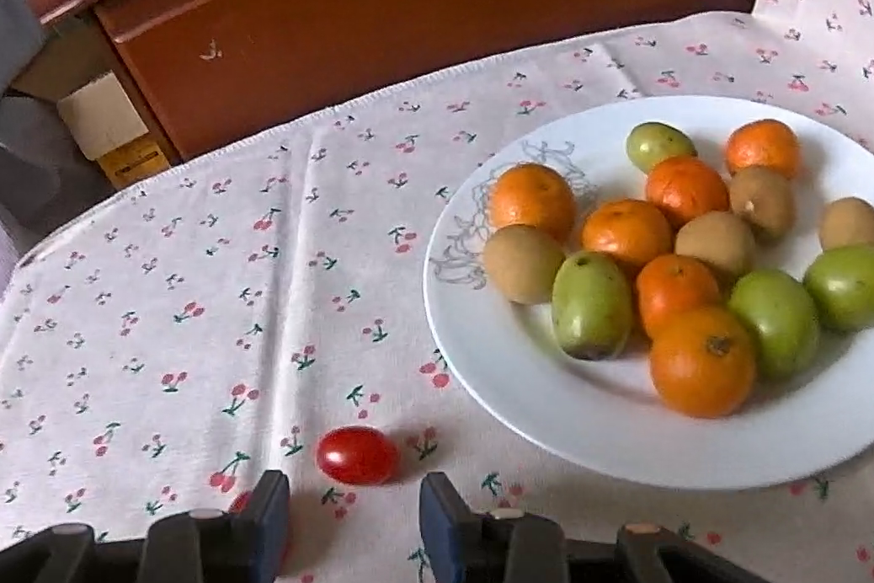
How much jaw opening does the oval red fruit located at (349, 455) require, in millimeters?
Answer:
26 millimeters
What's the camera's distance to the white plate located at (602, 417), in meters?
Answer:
0.170 meters
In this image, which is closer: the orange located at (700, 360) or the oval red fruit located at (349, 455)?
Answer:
The orange
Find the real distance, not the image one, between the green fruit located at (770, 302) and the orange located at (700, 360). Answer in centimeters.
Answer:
3.1 centimeters
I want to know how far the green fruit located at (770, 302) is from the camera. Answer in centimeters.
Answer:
14.8 centimeters
